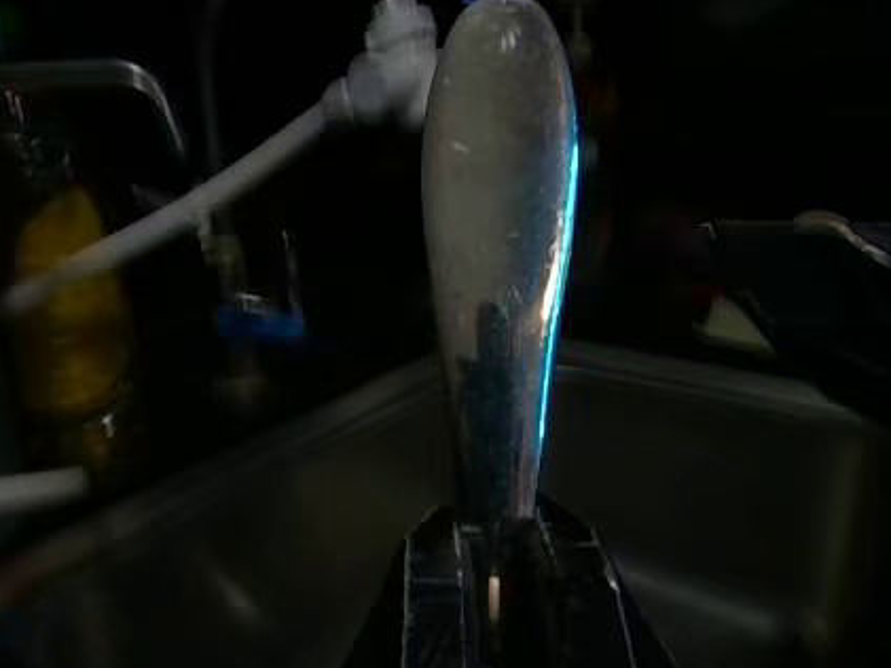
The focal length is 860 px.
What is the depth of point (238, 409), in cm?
58.8
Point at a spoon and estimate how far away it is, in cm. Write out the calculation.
Pixel: (496, 248)
Opposite edges: (428, 252), (570, 252)
Apparent size = 570 - 428 = 142 px
Physical size ≈ 1.7 cm
Distance from the camera = focal length · physical size / apparent size = 860 · 1.7 / 142 = 10.3 cm
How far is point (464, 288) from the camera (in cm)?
10.3
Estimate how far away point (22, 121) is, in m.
0.459
